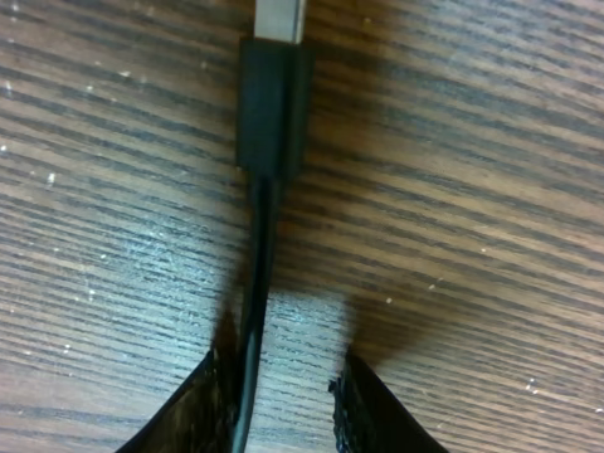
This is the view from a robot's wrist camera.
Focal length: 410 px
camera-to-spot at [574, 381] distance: 100 millimetres
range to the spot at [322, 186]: 78 millimetres
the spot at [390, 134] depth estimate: 74 millimetres
